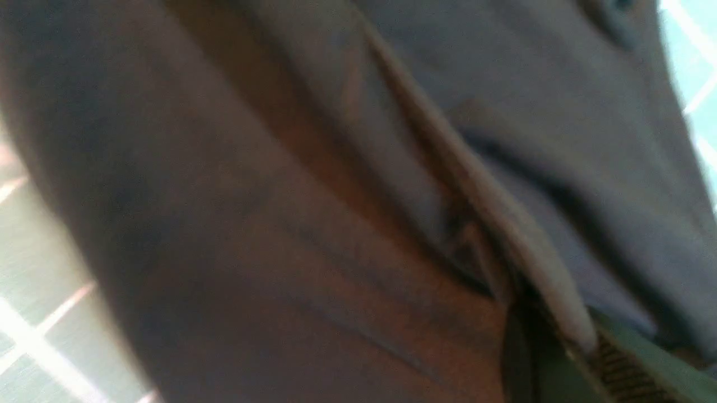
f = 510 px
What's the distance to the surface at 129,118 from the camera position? around 195 mm
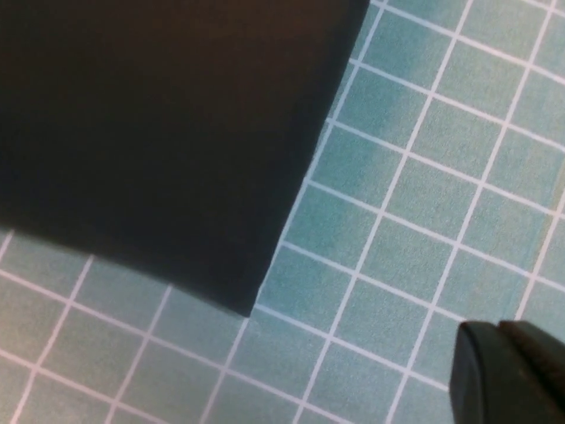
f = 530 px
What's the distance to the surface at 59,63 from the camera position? around 317 mm
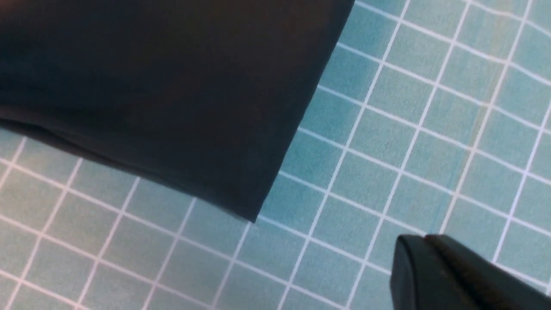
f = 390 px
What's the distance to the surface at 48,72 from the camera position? around 310 mm
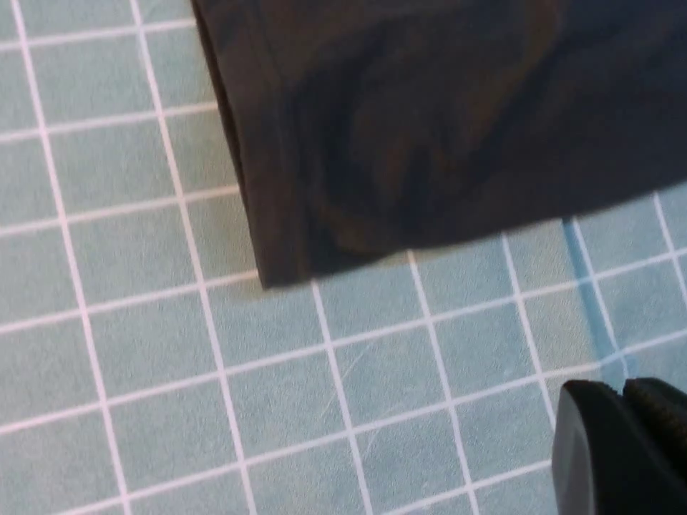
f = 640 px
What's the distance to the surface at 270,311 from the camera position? around 285 mm
